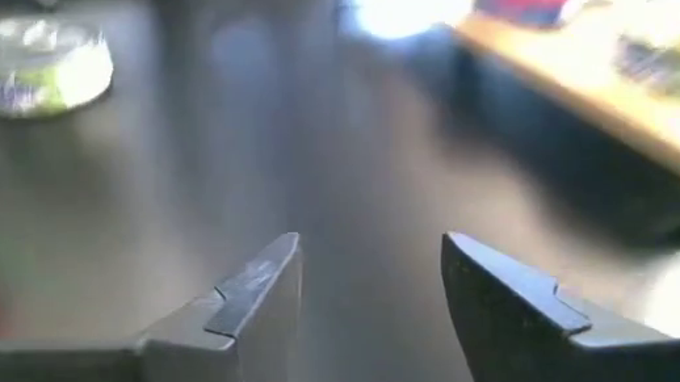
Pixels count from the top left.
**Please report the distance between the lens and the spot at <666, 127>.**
about 22.3 centimeters

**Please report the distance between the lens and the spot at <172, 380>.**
about 4.0 centimeters

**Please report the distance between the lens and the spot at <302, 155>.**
about 25.9 centimeters

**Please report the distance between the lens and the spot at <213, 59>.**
about 35.4 centimeters

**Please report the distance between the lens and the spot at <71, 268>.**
about 18.7 centimeters

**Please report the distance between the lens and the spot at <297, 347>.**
about 16.6 centimeters

